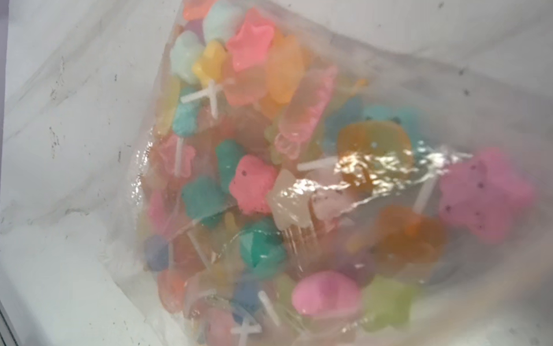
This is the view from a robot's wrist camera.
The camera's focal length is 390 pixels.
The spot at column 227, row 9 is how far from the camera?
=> approx. 7.2 in
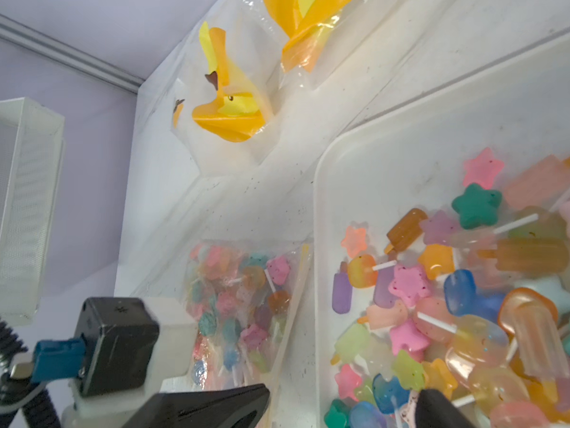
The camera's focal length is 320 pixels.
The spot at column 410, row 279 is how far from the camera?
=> approx. 7.4 in
